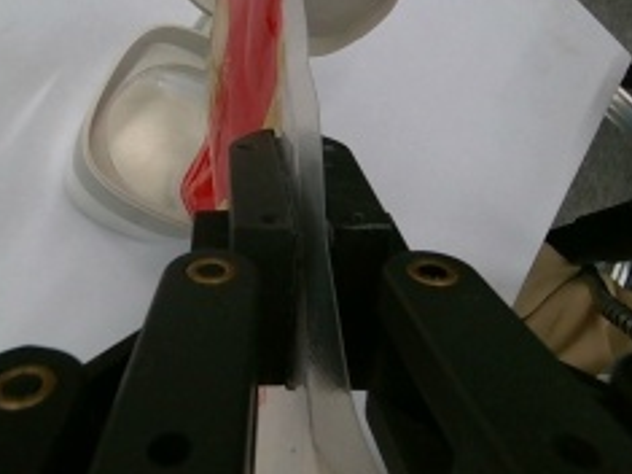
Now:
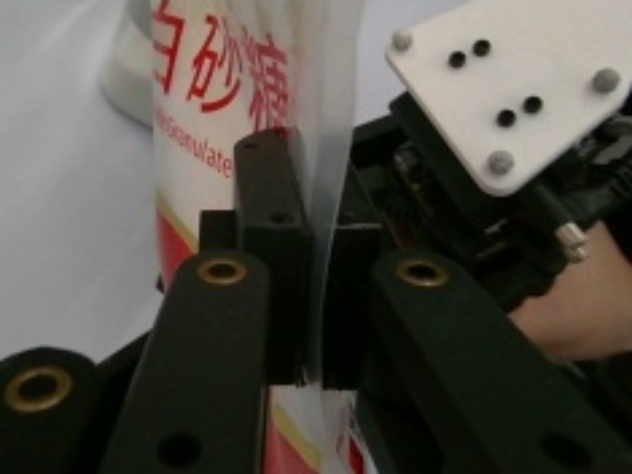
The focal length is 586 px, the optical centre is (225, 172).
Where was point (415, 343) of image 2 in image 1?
on the gripper
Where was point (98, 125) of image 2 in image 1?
[66, 229]
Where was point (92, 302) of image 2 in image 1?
hidden
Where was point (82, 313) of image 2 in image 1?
hidden
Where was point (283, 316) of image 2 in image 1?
on the gripper
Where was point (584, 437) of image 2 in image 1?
on the gripper
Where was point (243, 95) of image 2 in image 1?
hidden
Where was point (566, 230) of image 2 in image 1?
out of view
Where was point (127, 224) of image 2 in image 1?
[98, 333]
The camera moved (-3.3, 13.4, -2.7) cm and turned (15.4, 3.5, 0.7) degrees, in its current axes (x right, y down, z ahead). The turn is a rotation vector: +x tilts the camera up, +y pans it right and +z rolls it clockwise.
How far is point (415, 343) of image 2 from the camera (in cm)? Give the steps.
Same point in image 1: it moves with the camera, so can't triangulate
Depth by eye ~ 6.2 cm
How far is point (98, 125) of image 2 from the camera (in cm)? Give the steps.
Same point in image 1: (66, 229)
Lens distortion: small
With the camera's turn undone = (66, 229) rotated by (-15.4, -3.5, -0.7) degrees = (16, 402)
Disparity in y = 402 - 125 = 277 px
Pixels from centre = 402 - 172 = 230 px
Depth = (focal length * move down - pixels from centre * move ahead) / disparity = (586 * 13.4 - 230 * (-2.7)) / 277 = (7852.4 - (-621)) / 277 = 8473.4 / 277 = 30.6 cm
